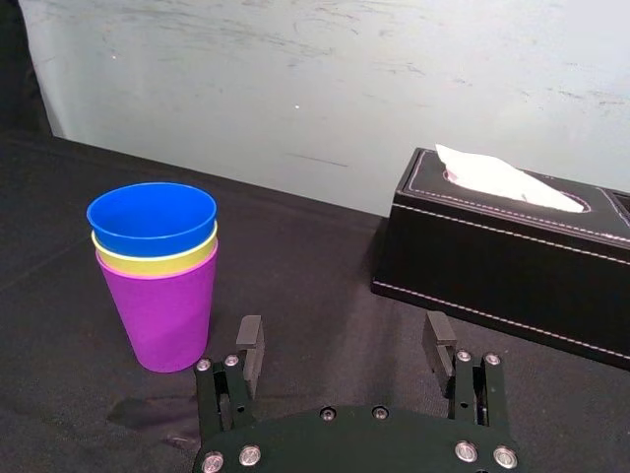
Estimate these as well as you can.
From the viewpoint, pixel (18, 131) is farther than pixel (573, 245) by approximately 30 cm.
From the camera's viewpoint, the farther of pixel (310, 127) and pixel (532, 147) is pixel (310, 127).
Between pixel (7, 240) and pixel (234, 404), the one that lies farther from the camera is pixel (7, 240).
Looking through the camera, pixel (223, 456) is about 11 cm away.
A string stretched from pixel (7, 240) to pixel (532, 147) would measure 68 cm.
